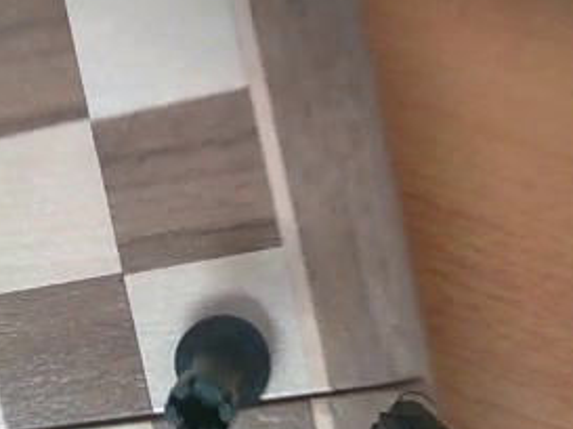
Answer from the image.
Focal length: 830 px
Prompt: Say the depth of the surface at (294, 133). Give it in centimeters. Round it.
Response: 15 centimeters

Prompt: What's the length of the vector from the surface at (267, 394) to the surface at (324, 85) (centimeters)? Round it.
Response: 6 centimeters

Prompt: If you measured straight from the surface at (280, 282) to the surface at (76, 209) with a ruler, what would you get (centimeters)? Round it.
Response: 4 centimeters

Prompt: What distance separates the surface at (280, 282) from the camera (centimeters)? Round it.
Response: 15 centimeters

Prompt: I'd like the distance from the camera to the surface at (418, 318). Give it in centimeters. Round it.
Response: 15 centimeters

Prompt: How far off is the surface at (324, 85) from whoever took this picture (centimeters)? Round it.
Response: 15 centimeters

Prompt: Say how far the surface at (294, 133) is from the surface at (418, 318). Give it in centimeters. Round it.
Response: 4 centimeters

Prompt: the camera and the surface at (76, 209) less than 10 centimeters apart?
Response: No

